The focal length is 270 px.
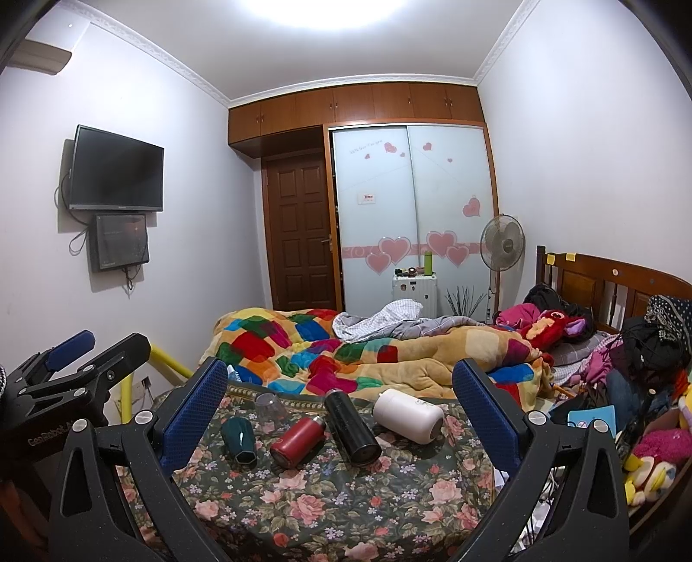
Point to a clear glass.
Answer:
(269, 408)

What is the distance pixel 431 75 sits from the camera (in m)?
1.882

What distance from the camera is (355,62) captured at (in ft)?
5.649

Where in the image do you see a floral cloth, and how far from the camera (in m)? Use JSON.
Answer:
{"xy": [346, 497], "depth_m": 0.346}

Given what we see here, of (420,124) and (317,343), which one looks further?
(420,124)

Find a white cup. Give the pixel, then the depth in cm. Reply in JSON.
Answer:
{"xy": [408, 415], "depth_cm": 45.6}

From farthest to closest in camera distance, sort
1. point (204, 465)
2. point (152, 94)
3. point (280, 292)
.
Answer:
point (280, 292) > point (152, 94) > point (204, 465)

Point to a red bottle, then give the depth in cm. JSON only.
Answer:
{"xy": [299, 441], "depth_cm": 44.1}

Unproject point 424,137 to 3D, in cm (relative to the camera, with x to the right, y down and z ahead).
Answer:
(79.5, -135.4, 208.3)

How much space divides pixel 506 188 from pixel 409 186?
88.6 centimetres

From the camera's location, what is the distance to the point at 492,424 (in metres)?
0.076

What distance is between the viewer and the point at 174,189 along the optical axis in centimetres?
159.3

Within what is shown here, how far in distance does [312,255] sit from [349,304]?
2.909 feet

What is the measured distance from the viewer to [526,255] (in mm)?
1681

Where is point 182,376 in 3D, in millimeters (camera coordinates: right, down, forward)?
(-1076, 628, 1568)

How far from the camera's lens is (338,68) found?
72.00 inches

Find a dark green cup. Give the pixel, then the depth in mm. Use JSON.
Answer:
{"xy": [239, 441], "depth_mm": 433}

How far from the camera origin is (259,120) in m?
2.233

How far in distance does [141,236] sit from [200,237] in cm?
74.7

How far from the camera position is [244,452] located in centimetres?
42.0

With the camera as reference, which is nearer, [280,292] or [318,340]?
[318,340]

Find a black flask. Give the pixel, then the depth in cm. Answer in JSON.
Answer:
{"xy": [351, 426], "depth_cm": 46.3}

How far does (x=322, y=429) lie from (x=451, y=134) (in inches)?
99.84
